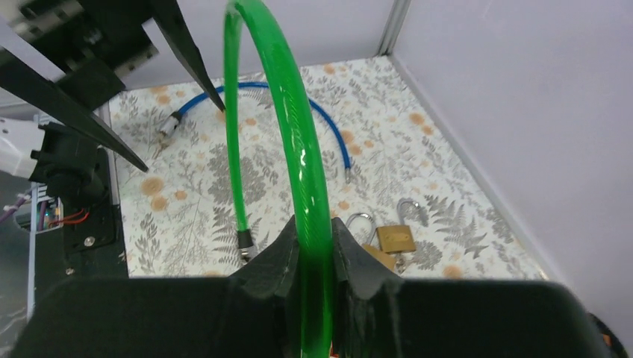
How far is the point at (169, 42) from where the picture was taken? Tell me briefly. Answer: Its depth is about 27.2 cm.
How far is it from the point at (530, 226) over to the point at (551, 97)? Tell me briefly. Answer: roughly 26.1 cm
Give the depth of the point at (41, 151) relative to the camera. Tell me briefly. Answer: About 42.5 cm.
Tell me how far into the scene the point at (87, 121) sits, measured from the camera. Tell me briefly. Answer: I'd say 25.0 cm.
